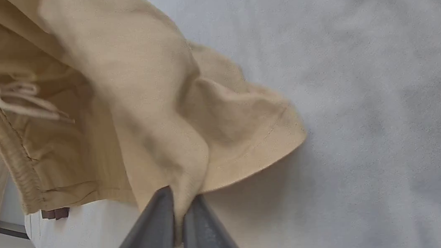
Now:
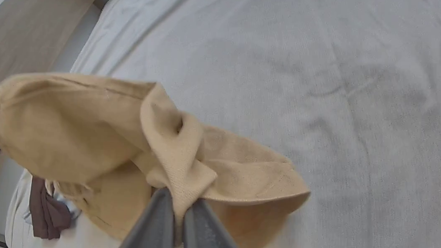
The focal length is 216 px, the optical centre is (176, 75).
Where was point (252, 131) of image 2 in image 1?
[280, 26]
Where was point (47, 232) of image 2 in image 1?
[54, 211]
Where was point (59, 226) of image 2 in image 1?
[63, 201]
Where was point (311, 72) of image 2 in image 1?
out of view
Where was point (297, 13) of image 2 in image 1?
out of view
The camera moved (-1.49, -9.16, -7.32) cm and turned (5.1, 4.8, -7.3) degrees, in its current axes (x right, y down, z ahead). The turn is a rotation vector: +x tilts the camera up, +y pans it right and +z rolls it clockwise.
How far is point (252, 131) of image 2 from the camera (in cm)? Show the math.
In image 1: (280, 26)
Lens distortion: too large to triangulate
Depth by eye ≈ 27.5 cm
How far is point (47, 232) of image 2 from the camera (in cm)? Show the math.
In image 1: (54, 211)
Lens distortion: too large to triangulate
Depth by eye ≈ 38.7 cm
